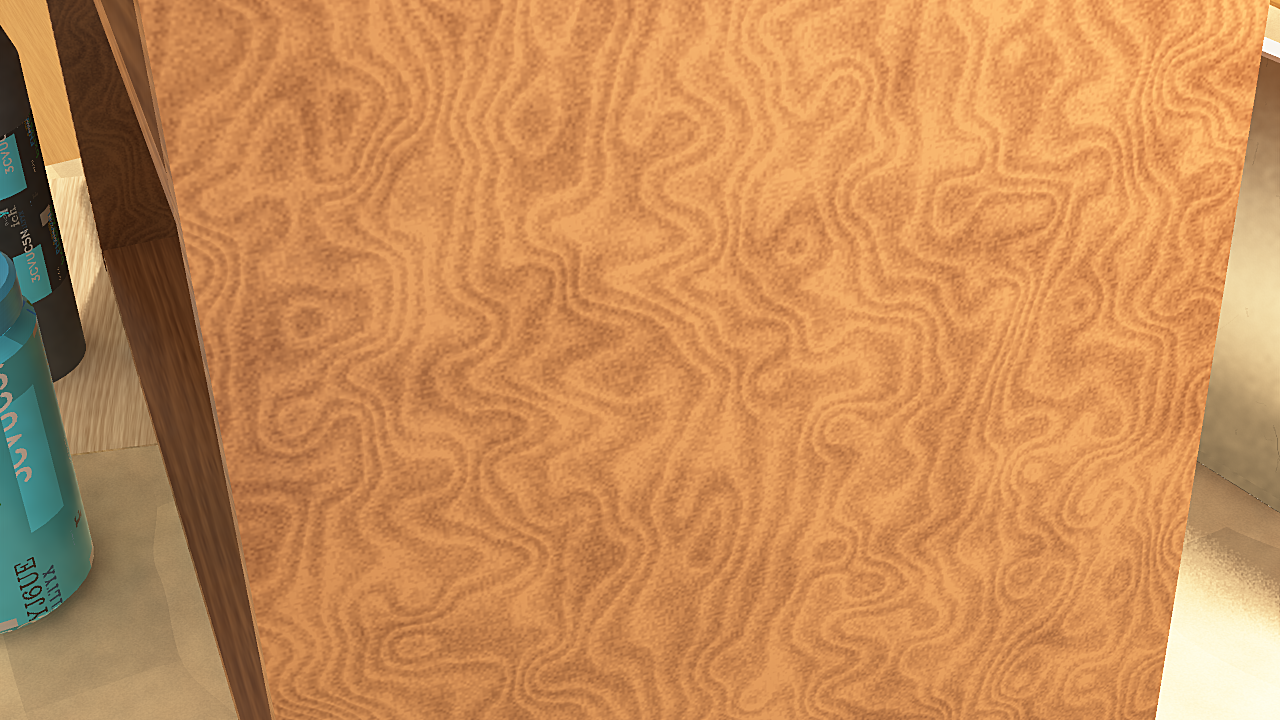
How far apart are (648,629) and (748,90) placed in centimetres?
13.9

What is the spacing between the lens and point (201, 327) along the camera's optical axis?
0.365 meters

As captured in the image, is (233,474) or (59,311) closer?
(233,474)

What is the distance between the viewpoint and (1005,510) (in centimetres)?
47.5

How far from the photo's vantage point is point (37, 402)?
637 mm

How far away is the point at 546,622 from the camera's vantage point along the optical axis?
437 mm

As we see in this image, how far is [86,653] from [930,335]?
1.177 feet

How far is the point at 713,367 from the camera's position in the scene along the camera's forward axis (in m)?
0.417

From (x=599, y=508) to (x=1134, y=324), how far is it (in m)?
0.140

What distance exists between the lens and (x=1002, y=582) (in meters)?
0.488

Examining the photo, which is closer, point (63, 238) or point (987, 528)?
point (987, 528)

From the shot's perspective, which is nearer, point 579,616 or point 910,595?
point 579,616

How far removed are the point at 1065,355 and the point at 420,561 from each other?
0.535 feet

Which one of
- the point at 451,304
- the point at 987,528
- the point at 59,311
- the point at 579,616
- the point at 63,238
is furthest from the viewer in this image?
the point at 63,238

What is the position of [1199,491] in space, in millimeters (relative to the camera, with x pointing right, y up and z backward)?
(212, -50, -712)

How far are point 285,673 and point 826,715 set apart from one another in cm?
14.8

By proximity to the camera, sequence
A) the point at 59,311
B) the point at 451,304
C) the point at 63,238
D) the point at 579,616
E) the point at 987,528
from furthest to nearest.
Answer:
the point at 63,238 > the point at 59,311 > the point at 987,528 > the point at 579,616 > the point at 451,304

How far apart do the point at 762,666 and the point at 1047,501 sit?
0.276 feet

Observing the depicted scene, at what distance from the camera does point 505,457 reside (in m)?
0.409

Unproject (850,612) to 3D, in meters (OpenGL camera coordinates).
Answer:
(0.053, -0.064, -0.473)

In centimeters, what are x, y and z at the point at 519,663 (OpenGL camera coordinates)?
(-2.8, -7.1, -44.1)

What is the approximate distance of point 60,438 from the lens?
0.657 metres

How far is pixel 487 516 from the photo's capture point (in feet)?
1.362
